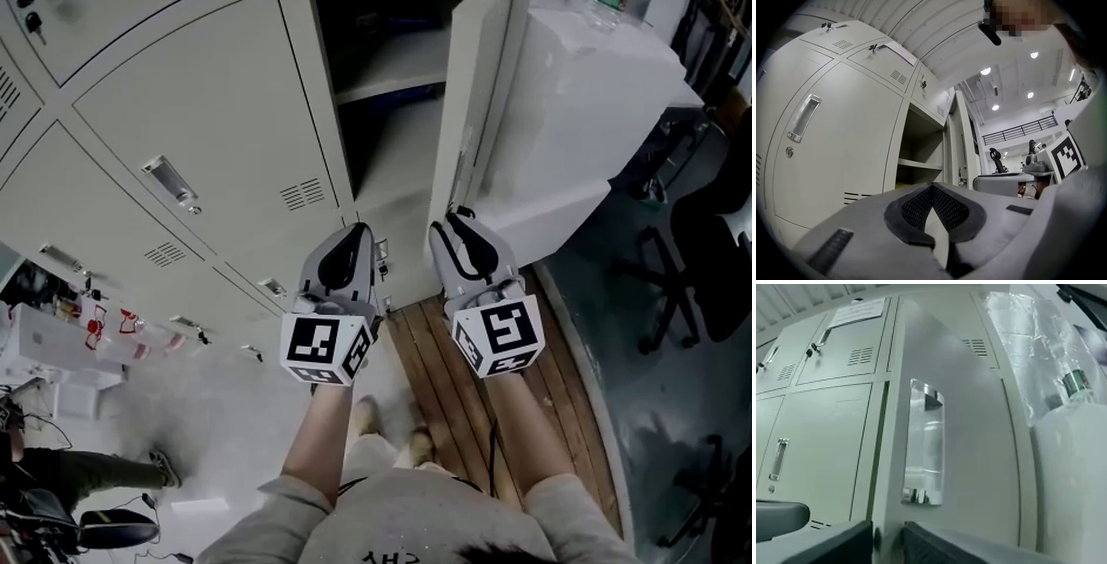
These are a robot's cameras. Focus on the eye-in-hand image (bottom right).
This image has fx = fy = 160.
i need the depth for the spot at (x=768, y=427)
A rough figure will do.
about 32 centimetres
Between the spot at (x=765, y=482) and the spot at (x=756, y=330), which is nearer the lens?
the spot at (x=765, y=482)
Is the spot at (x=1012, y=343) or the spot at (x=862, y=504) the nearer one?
the spot at (x=862, y=504)
